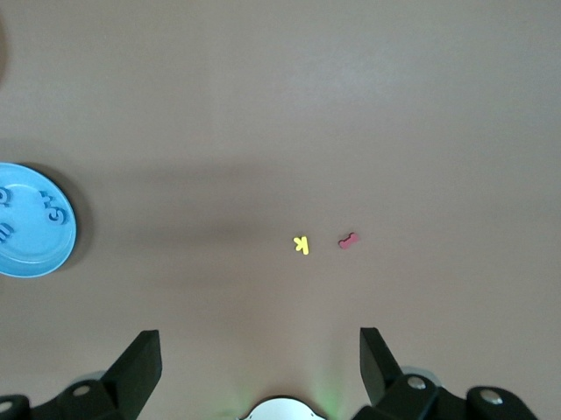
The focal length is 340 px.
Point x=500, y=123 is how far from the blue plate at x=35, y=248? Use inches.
31.9 inches

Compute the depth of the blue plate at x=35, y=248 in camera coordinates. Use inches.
23.0 inches

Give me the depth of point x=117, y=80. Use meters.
0.518 meters

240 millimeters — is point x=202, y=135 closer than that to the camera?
Nope

